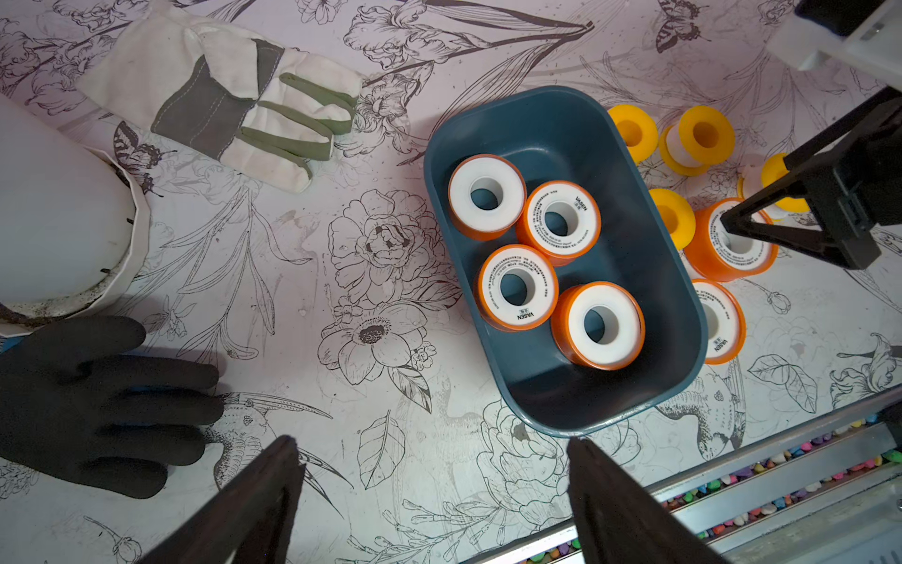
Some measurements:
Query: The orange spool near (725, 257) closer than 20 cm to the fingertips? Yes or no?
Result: No
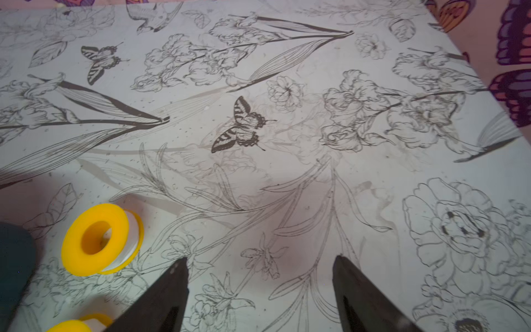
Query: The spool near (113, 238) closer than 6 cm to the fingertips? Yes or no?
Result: No
